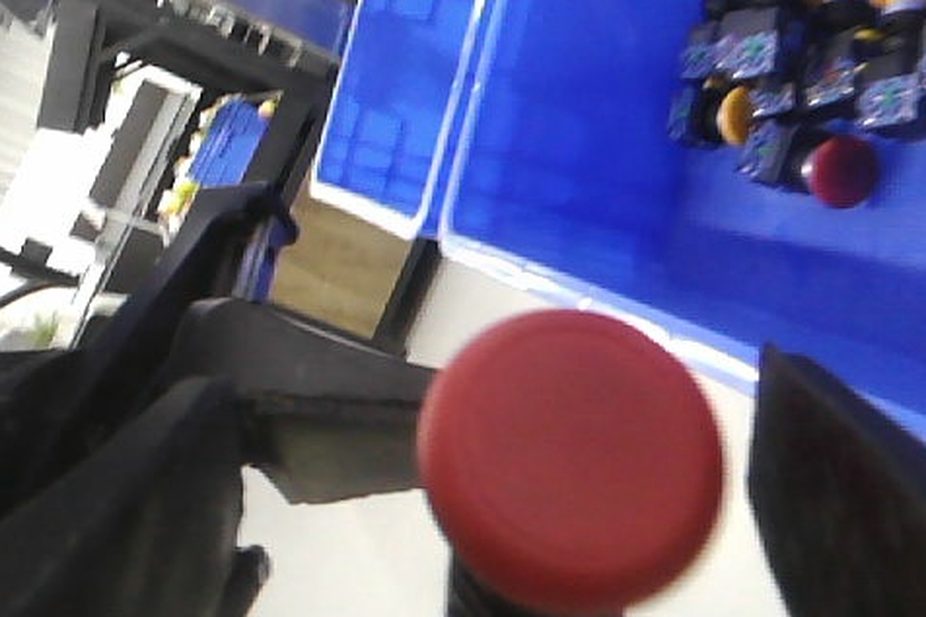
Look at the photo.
With respect to the camera, is the blue crate seen at (x=423, y=16) moved farther or closer when it's brought to the glossy red domed button seen at (x=572, y=450)?
A: closer B: farther
=> A
The blue crate seen at (x=423, y=16) stays put; if you carried the glossy red domed button seen at (x=572, y=450) there, would you move it right or left across the image?
A: right B: left
=> B
Is the glossy red domed button seen at (x=572, y=450) wider than a width of 2.2 centimeters?
A: Yes B: No
=> A
